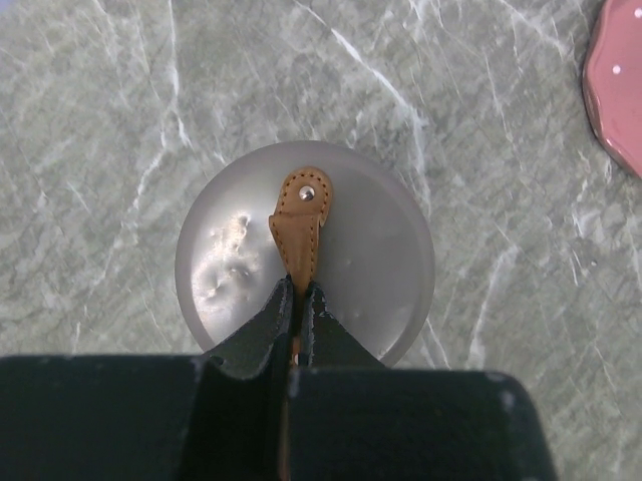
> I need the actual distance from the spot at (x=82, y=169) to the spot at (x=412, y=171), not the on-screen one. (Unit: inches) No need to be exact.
10 in.
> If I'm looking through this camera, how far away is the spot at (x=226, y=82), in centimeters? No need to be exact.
30 cm.
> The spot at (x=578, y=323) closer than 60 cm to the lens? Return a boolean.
True
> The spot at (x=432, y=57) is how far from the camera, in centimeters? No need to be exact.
31 cm.
